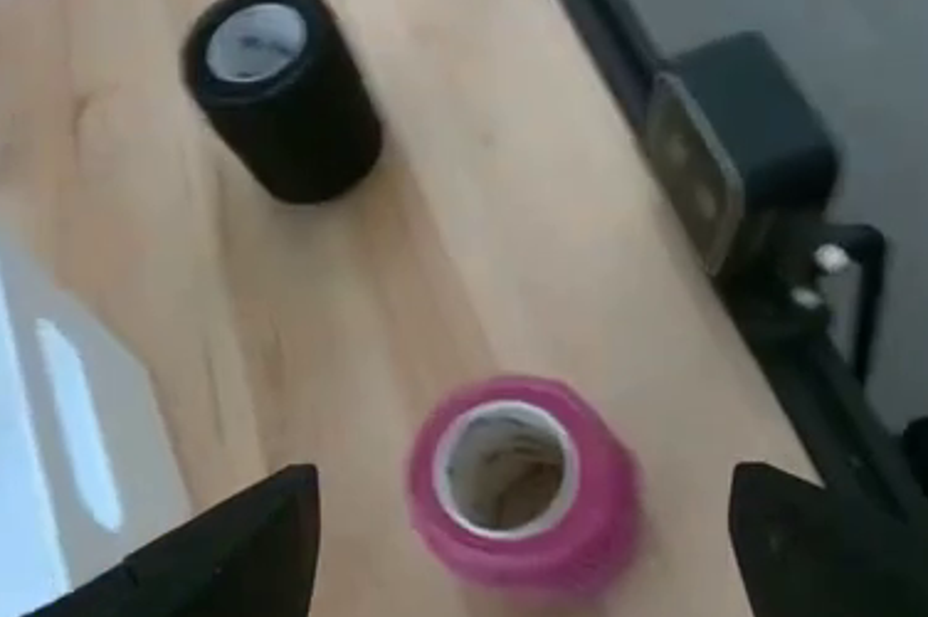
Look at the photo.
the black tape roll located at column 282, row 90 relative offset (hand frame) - 5.9 centimetres to the left, 4.8 centimetres up, 13.9 centimetres forward
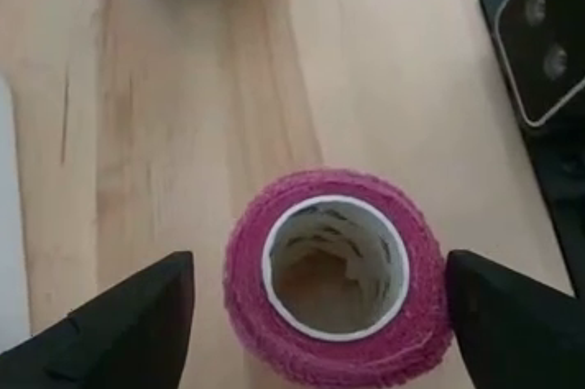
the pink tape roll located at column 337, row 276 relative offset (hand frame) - 0.9 centimetres to the right, 2.7 centimetres down, 4.3 centimetres forward
